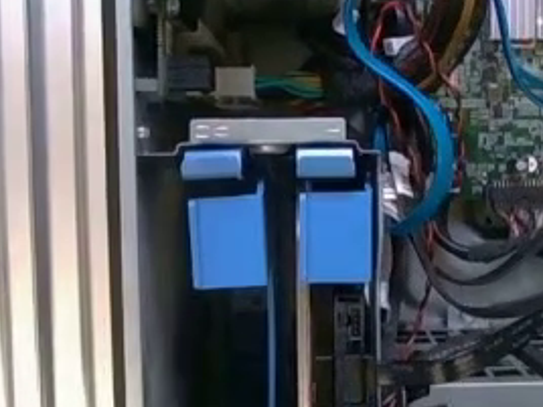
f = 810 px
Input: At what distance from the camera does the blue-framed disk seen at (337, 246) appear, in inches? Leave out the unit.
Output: 9.1
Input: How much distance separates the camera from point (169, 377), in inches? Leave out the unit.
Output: 11.4
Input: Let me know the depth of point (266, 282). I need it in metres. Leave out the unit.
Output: 0.234
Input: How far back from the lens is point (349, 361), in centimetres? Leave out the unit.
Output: 23.9
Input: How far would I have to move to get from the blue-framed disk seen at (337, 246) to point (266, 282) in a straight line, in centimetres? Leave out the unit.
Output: 2.3
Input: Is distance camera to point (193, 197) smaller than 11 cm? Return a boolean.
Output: False
